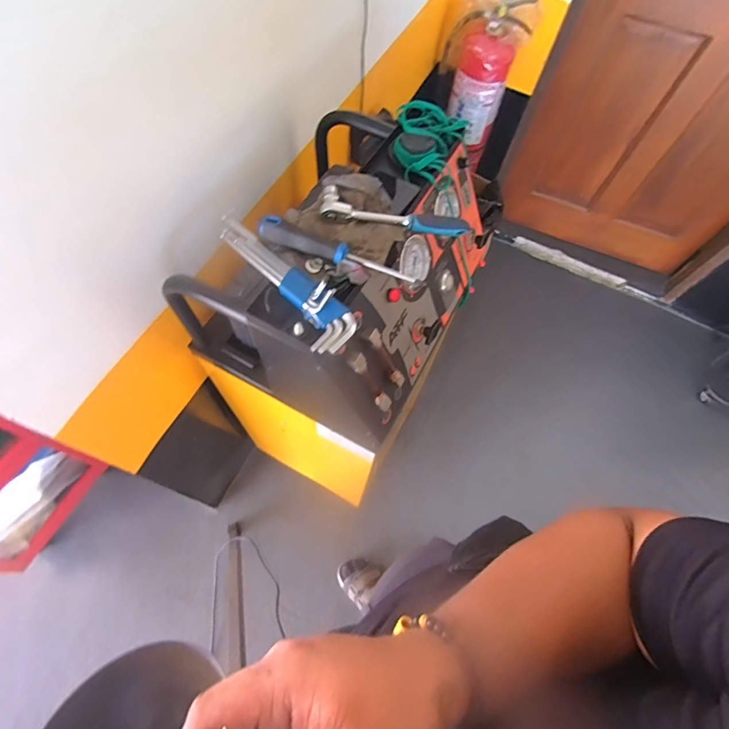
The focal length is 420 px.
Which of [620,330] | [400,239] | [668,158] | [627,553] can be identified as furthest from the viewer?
[620,330]

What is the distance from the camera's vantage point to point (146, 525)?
4.150ft

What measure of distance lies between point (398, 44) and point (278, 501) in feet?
4.770

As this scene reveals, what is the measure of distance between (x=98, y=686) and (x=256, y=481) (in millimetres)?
982

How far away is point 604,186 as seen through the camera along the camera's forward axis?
4.951 ft

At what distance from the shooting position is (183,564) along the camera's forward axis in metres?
1.239

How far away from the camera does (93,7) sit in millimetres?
459

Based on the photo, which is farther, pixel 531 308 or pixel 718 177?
pixel 531 308

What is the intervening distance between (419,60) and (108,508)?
65.24 inches

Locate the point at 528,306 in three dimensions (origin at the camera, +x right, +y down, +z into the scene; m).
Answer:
(0.725, -0.254, 1.854)

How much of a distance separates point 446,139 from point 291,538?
3.769ft

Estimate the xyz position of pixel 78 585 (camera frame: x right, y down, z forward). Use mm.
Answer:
(-821, 634, 1209)

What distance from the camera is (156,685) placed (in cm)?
39.0

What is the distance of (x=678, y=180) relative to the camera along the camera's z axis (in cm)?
138.7

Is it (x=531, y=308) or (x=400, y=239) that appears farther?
(x=531, y=308)

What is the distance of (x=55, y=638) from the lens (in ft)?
3.776

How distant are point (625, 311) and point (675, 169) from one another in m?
0.550

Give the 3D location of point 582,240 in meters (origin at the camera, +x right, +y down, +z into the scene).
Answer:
(0.872, -0.497, 1.683)

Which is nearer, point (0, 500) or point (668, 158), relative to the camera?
point (0, 500)

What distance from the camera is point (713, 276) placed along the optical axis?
1.483m

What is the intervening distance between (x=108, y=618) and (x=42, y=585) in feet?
0.687

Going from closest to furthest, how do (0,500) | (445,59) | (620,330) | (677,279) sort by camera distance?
(0,500)
(445,59)
(677,279)
(620,330)

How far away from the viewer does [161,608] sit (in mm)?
1194
